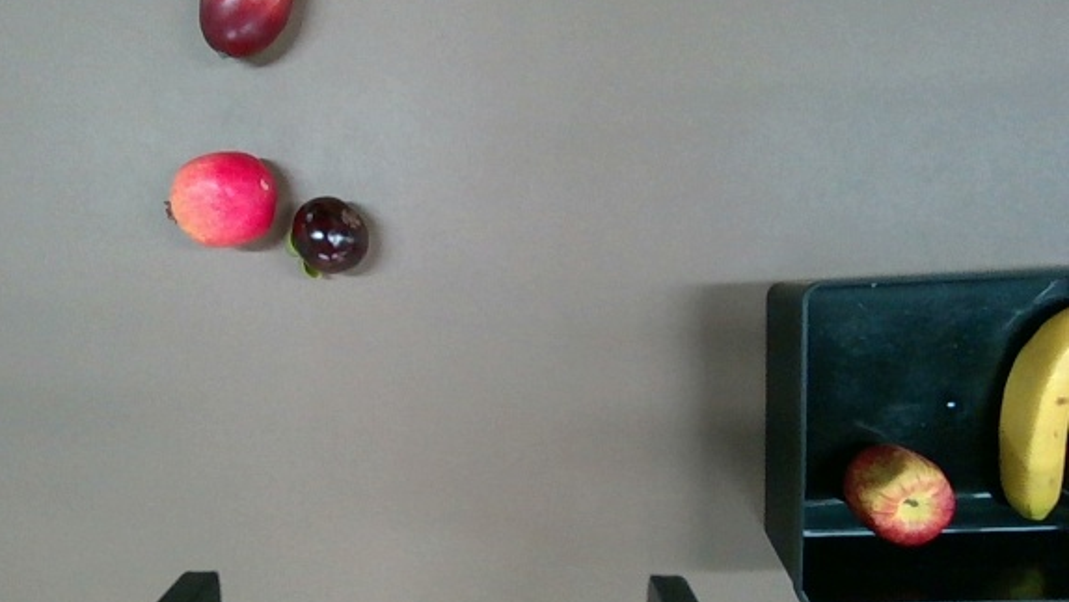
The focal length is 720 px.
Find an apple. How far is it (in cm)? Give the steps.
Pixel: (898, 492)
Edge pixels: (870, 527), (928, 461)
Apparent size = √((928 - 870)² + (527 - 461)²) = 88 px
Real size ≈ 6.6 cm
Depth = focal length · real size / apparent size = 720 · 6.6 / 88 = 54.0 cm
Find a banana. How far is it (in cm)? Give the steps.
Pixel: (1036, 416)
Edge pixels: (1033, 336), (1033, 519)
Apparent size = 519 - 336 = 183 px
Real size ≈ 14.6 cm
Depth = focal length · real size / apparent size = 720 · 14.6 / 183 = 57.4 cm
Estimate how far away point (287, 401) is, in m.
0.631
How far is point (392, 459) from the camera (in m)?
0.634
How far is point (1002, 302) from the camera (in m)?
0.581
